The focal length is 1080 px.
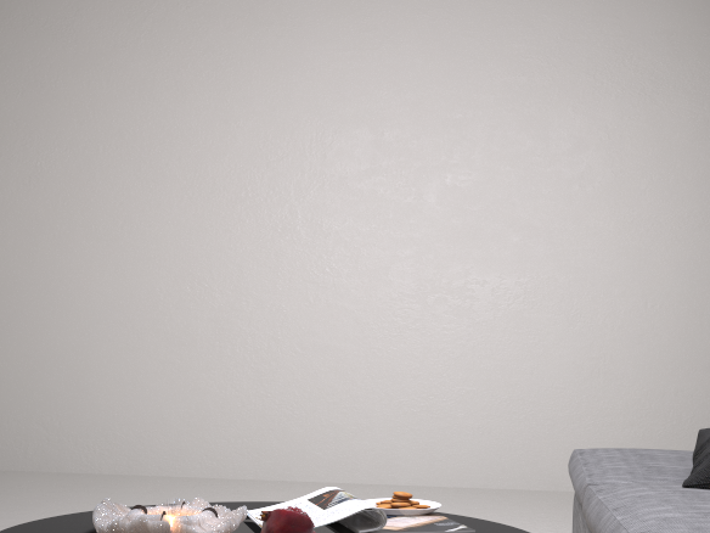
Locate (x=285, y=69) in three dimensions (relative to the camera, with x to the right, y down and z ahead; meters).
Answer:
(-0.43, -1.22, 6.85)

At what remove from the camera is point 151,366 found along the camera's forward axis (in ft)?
22.2

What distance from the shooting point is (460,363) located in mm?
6563

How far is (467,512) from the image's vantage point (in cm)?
540

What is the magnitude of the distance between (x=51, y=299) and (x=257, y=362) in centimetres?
132

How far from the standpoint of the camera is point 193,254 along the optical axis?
6.81m

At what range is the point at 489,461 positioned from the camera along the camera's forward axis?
649 cm

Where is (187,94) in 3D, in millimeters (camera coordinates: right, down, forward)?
(-1026, -1065, 6902)

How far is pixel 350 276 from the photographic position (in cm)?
669

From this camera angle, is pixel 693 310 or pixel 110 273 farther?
pixel 110 273

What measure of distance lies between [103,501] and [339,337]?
477 centimetres

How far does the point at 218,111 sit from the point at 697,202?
3.02 metres

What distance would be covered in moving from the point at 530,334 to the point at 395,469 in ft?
3.83

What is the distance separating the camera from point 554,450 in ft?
21.2

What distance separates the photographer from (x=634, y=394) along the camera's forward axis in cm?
643

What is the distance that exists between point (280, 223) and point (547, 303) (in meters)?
1.72

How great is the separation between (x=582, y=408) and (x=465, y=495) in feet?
3.13

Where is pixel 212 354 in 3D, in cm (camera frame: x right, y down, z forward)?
(-87, 54, 674)

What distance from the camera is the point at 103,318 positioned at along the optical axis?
683 centimetres
